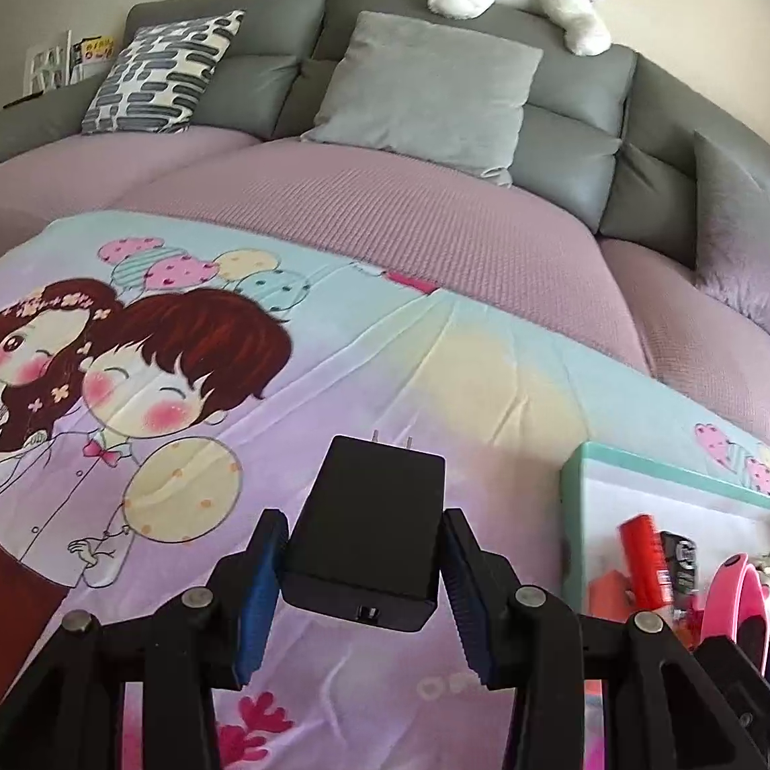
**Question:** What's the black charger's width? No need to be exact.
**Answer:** About 4 cm.

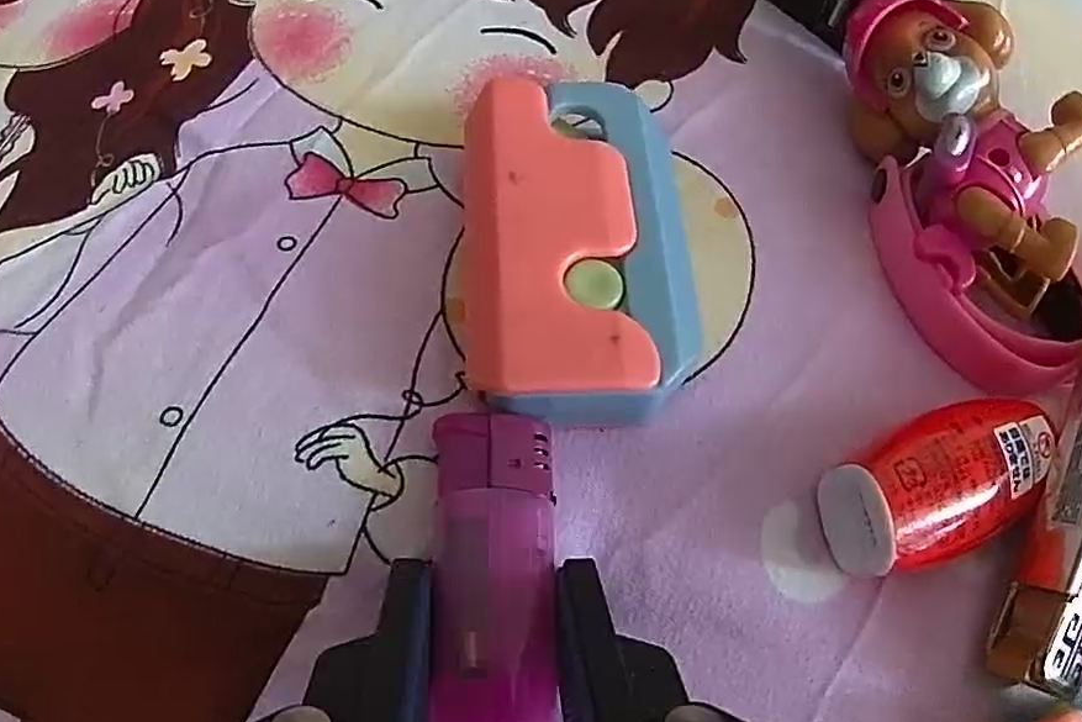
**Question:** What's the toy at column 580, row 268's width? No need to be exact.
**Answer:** About 4 cm.

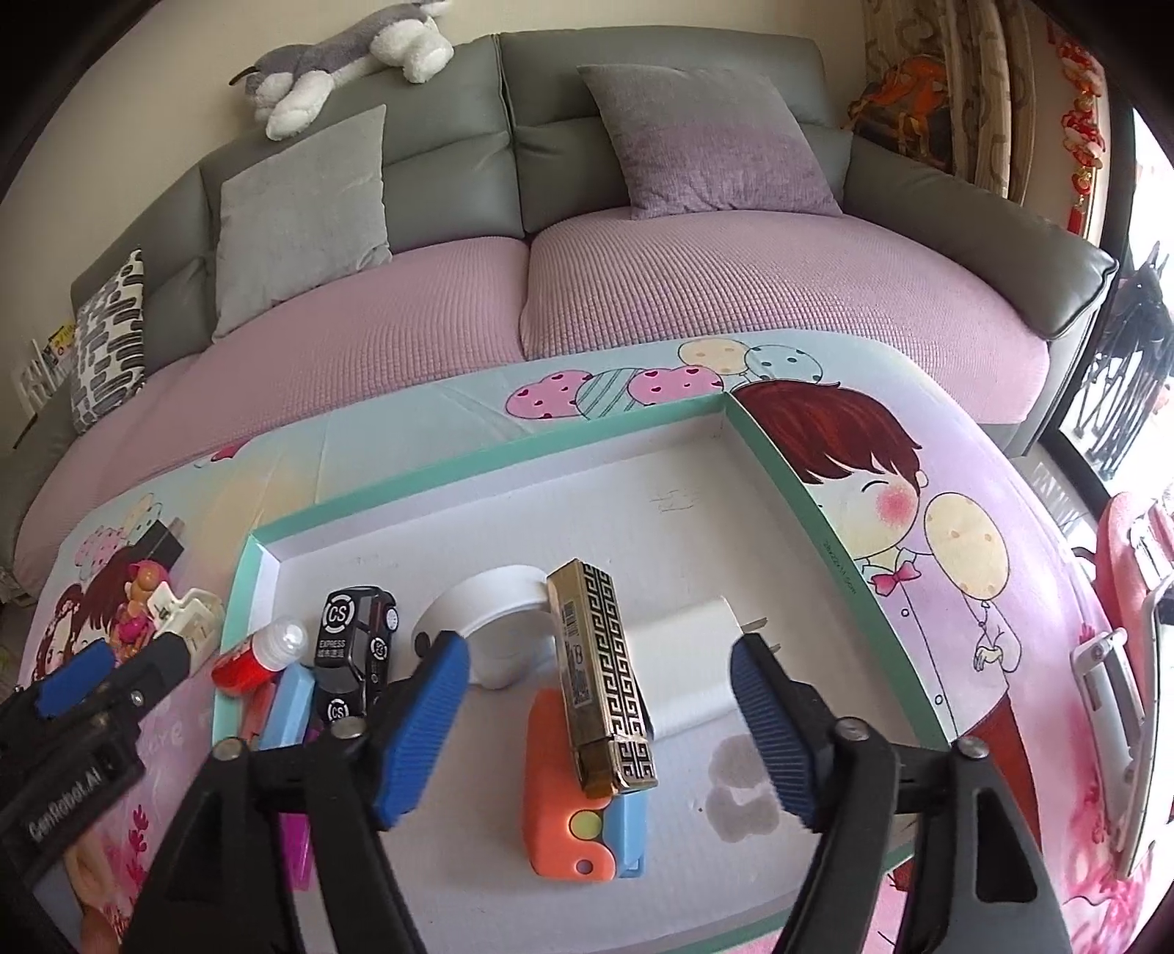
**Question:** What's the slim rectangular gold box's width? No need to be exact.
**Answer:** About 2 cm.

